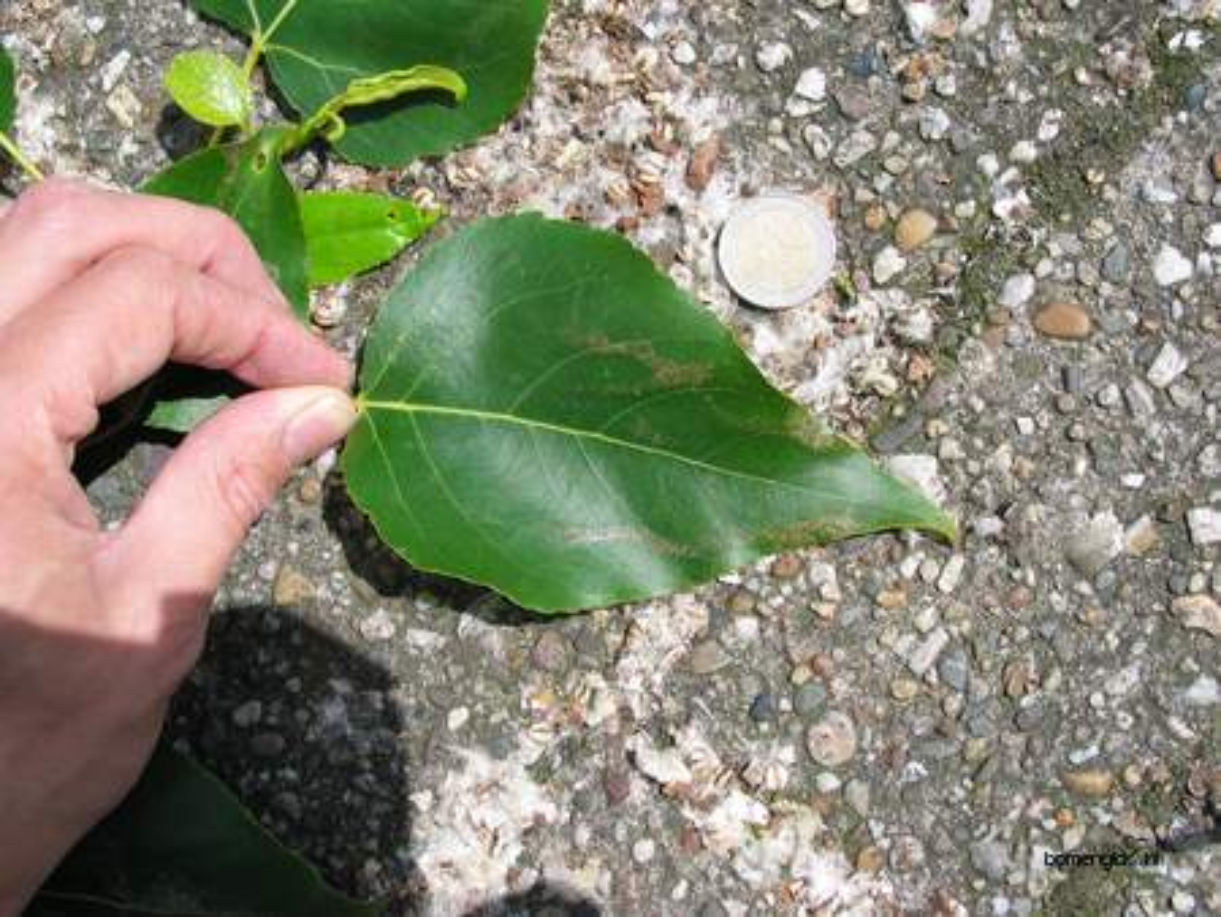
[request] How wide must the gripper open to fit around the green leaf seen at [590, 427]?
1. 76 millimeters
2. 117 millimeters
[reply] 1
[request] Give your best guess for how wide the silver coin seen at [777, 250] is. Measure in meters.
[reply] 0.026 meters.
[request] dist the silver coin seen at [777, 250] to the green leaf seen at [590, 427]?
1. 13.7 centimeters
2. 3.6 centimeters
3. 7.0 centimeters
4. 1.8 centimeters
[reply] 3
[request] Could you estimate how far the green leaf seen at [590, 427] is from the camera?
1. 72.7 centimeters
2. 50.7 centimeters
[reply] 2
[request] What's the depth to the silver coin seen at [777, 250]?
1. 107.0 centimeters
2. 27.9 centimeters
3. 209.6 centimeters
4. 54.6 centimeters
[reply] 4
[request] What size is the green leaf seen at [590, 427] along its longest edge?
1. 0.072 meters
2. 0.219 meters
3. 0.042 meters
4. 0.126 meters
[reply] 4
